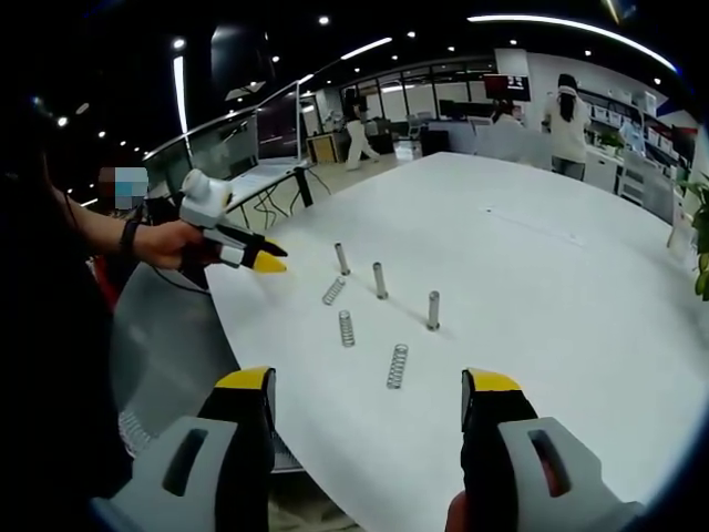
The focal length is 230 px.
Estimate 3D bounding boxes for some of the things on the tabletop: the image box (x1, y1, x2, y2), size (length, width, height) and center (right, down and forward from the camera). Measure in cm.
metal bolt: [427, 290, 440, 330]; [1.4, 0.7, 5.5]; [9.3, 5.6, 26.1] cm

